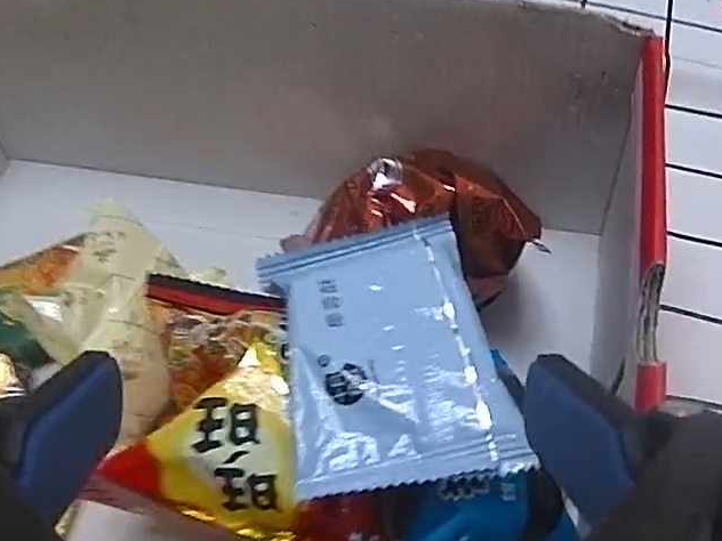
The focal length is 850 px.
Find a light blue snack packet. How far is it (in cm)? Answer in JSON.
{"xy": [391, 372], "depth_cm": 21.9}
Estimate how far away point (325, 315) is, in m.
0.233
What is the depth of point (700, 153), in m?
0.364
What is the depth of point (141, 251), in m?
0.304
